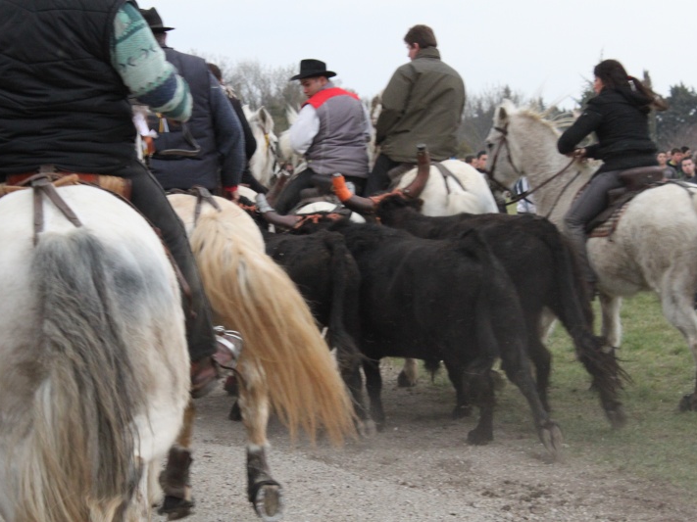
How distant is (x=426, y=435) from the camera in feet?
48.9

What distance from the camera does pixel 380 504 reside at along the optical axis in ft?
36.7

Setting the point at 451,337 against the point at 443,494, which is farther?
the point at 451,337

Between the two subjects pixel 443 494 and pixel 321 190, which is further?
pixel 321 190

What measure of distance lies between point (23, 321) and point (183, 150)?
6224mm

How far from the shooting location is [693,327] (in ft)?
52.0

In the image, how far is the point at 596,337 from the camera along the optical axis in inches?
565

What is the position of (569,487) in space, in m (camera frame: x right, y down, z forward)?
(1.29, 1.33, 11.77)

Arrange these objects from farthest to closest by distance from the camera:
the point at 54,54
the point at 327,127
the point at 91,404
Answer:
the point at 327,127 → the point at 54,54 → the point at 91,404

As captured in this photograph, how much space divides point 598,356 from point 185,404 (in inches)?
300

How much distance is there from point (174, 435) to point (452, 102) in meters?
12.9

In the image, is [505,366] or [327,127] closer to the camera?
[505,366]

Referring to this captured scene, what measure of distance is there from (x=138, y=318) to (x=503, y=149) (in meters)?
14.8

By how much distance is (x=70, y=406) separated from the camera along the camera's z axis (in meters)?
5.94

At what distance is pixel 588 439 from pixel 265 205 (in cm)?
359

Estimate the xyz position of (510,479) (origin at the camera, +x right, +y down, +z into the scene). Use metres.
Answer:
(0.99, 1.33, 12.23)

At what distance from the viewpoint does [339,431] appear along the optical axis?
32.2 ft

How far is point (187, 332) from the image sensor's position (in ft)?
26.0

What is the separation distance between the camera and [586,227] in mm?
17407

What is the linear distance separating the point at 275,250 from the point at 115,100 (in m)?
8.28

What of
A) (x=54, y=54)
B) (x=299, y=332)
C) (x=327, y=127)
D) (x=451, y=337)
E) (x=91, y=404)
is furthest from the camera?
(x=327, y=127)

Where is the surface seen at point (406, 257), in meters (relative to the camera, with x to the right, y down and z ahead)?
(0.43, -0.03, 14.82)

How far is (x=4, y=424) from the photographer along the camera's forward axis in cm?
615
